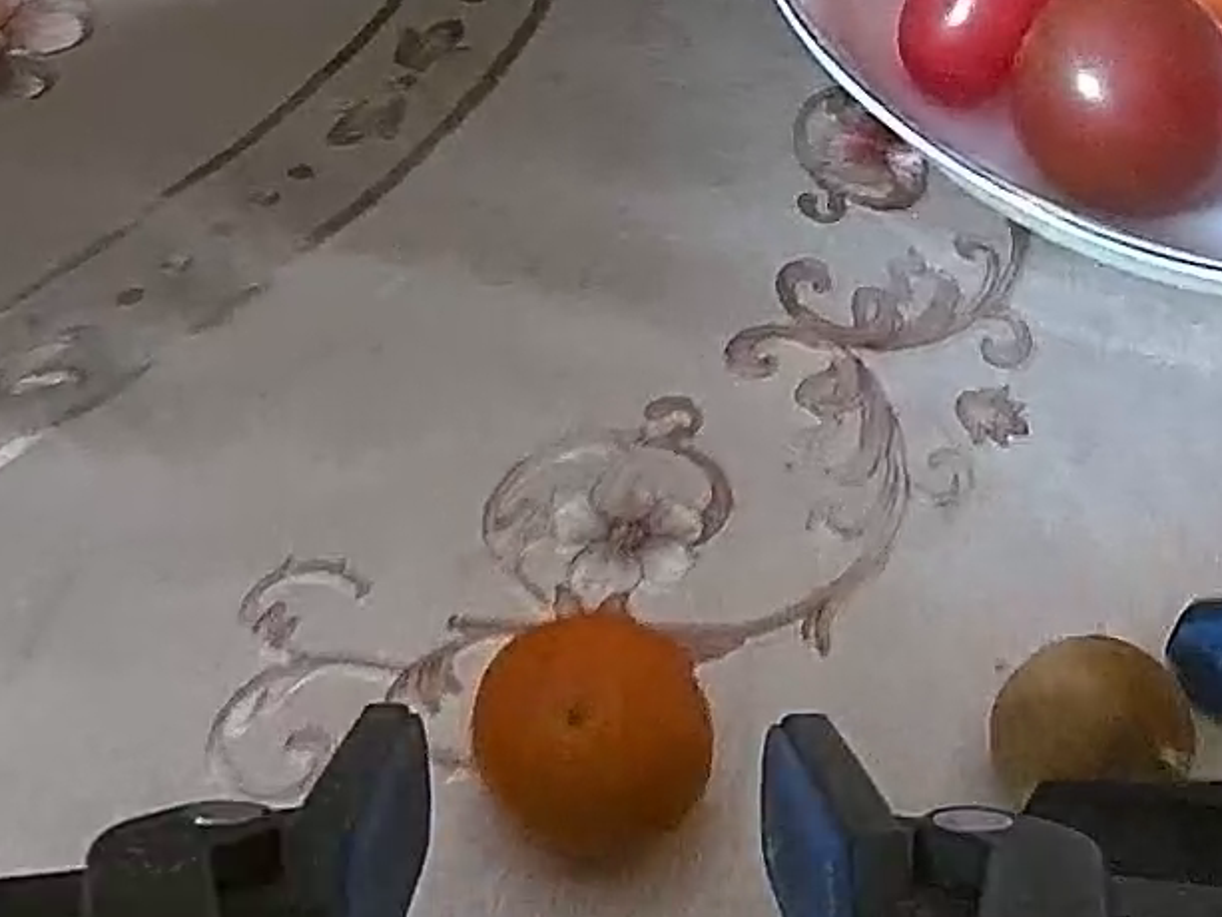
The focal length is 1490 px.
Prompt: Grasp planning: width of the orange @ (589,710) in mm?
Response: Best guess: 30mm.

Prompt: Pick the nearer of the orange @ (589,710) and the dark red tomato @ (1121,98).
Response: The closer one is the orange.

